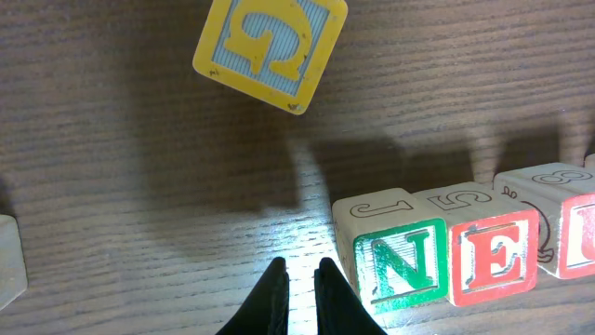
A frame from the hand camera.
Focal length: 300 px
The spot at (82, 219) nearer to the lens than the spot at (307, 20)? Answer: no
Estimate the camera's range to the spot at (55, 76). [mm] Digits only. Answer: 96
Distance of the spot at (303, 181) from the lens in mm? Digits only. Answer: 114
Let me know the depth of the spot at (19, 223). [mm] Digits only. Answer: 106
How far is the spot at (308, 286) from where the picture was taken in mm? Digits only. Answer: 125
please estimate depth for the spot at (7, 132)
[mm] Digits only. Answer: 99
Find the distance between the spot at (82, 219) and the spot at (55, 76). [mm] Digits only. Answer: 49
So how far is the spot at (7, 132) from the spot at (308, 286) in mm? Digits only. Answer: 120
